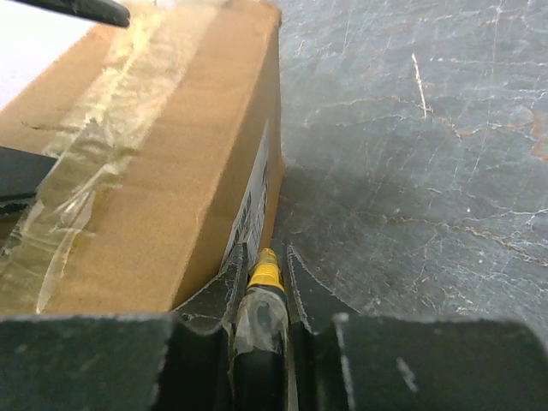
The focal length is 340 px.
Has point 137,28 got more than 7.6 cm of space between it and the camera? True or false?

true

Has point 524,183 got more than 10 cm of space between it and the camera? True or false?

true

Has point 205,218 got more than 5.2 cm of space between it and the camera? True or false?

true

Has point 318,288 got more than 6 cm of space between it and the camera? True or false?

true

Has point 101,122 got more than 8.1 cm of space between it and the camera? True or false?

true

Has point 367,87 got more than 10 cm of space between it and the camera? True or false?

true

